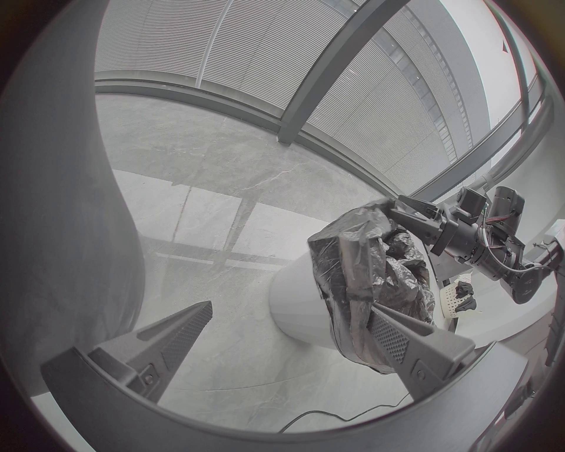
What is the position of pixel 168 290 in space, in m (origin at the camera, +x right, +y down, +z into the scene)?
(-0.207, 0.116, 0.223)

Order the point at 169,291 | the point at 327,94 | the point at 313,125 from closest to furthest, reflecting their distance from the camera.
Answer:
the point at 169,291 → the point at 327,94 → the point at 313,125

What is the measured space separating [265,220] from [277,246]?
0.243 feet

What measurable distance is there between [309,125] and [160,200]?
738 millimetres

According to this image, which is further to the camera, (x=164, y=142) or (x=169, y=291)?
(x=164, y=142)

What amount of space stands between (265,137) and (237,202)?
389 millimetres

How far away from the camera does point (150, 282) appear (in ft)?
0.690

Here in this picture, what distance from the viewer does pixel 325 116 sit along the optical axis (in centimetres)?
64.6

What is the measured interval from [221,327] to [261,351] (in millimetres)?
93

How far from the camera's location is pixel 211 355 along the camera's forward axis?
0.667ft

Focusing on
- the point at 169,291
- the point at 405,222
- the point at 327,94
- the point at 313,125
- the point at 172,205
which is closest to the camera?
the point at 405,222

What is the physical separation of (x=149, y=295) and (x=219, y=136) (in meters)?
0.510

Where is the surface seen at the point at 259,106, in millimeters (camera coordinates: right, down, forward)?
(-109, -573, 612)

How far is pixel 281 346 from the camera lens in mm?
268

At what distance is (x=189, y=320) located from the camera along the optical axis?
0.066 meters

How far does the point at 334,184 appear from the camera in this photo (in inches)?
26.81

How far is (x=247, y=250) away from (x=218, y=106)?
0.624m

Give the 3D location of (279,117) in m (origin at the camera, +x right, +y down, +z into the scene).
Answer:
(-0.014, -0.547, 0.667)

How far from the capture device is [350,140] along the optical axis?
2.509 feet

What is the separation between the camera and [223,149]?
0.440m

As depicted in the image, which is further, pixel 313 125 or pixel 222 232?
pixel 313 125

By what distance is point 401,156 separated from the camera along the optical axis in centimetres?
84.9

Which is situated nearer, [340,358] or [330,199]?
[340,358]
